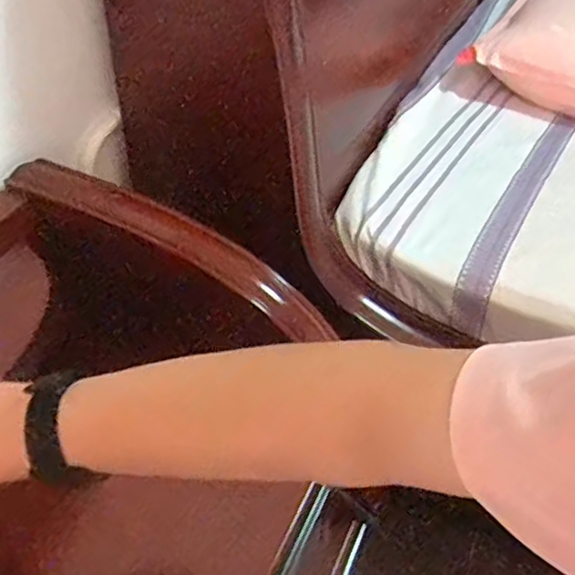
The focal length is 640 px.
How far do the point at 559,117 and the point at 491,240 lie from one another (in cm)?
36.9

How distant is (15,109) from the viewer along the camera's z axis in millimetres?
701

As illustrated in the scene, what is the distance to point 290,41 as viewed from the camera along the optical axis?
24.81 inches

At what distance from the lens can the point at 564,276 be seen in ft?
2.74

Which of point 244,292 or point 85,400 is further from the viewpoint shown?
point 244,292

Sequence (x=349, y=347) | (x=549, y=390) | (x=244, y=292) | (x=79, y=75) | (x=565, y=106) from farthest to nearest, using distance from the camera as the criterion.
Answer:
(x=565, y=106) → (x=79, y=75) → (x=244, y=292) → (x=349, y=347) → (x=549, y=390)

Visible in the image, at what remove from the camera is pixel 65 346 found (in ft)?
2.00

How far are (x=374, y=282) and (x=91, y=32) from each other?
41.0cm

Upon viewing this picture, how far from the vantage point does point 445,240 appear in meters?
0.92

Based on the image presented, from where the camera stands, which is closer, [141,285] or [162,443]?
[162,443]

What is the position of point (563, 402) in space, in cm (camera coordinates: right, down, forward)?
(10.7, 4.5, 23.9)

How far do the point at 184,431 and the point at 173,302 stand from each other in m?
0.27

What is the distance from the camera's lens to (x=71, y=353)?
0.61m

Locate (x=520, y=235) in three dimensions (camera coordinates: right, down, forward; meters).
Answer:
(0.322, -0.072, 0.860)

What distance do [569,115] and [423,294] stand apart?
473mm

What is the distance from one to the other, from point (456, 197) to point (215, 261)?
0.45m

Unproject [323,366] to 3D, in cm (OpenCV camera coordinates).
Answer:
(1.9, 4.1, 33.0)

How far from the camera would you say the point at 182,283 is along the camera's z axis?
1.967 feet

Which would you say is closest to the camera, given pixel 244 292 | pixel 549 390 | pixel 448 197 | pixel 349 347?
pixel 549 390

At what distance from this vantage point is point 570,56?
0.98 m

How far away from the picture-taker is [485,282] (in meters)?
0.72

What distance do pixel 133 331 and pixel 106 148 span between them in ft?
0.75
